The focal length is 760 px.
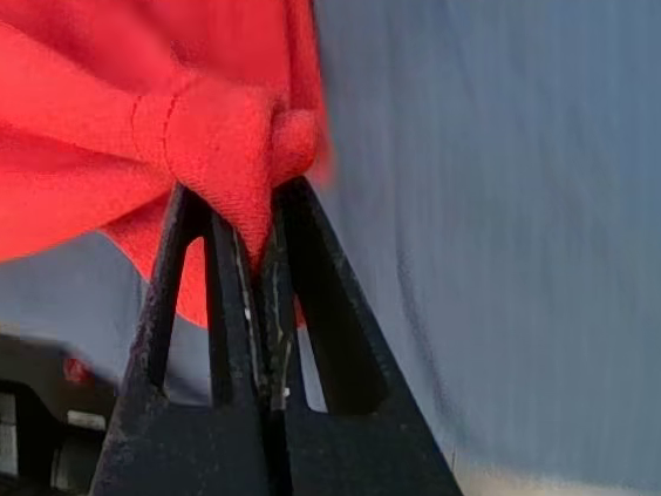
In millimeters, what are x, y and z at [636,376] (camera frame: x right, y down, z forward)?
(79, 34, 225)

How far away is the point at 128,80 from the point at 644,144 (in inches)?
5.41

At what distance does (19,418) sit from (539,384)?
635 mm

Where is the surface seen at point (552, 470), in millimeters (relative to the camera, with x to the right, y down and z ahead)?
(65, 67, 253)

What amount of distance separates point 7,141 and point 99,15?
0.159ft

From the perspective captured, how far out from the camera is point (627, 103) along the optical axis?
0.205 meters

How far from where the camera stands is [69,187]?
20.9 cm

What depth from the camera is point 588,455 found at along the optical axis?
0.801 ft

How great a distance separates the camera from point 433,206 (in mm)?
223

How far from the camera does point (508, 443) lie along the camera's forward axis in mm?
251

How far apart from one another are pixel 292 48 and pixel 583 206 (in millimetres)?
87

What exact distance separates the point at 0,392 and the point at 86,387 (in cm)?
11.1

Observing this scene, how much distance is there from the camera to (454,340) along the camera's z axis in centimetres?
23.7

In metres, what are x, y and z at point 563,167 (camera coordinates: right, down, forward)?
(0.058, -0.021, 0.212)

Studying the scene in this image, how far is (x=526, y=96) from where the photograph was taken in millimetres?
209

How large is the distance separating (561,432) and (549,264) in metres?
0.054

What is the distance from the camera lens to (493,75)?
8.24 inches

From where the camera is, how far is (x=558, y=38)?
20.5cm
